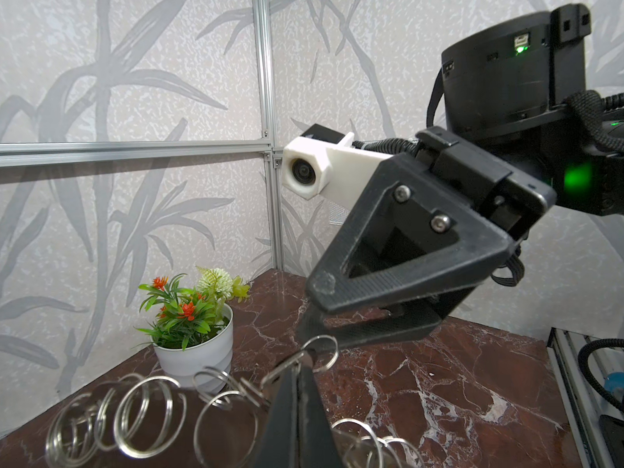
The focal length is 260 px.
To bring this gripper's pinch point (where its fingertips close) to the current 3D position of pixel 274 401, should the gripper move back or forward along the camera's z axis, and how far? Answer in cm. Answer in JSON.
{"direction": "back", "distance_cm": 1.9}

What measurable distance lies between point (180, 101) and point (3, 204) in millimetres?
362

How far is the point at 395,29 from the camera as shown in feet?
1.96

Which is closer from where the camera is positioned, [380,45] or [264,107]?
[380,45]

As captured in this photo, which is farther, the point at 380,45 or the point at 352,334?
the point at 380,45

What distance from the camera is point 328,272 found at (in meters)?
0.11

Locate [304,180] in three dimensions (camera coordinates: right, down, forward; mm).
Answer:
(-6, -36, 191)

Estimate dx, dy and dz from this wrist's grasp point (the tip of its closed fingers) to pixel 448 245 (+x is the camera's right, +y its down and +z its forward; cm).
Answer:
(6.5, -4.6, 2.3)

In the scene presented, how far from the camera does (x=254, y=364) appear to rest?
50.4 cm

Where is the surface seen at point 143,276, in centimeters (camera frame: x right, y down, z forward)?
(-37.3, 8.8, 55.9)

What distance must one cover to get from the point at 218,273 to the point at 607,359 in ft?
2.35

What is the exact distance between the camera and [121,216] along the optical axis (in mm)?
508

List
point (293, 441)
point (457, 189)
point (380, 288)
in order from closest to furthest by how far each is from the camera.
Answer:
point (293, 441)
point (380, 288)
point (457, 189)

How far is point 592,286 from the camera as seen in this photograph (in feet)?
1.78

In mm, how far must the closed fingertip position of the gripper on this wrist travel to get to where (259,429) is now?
368

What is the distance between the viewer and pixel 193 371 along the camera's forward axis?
392 millimetres

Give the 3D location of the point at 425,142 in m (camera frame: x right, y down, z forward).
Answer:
(0.058, -0.044, 0.139)

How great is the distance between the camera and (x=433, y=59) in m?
0.58

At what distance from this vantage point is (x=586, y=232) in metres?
0.53

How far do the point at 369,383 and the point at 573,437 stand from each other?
27.0 centimetres

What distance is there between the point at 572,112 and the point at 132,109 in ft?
2.09

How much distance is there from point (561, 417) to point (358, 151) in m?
0.51

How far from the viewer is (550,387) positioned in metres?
0.45

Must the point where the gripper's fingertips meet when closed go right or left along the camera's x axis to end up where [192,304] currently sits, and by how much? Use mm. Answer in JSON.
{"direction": "left", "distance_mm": 180}

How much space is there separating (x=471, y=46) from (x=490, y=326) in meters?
0.66

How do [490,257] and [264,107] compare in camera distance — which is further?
[264,107]

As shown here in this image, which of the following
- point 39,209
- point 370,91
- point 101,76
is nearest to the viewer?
point 39,209
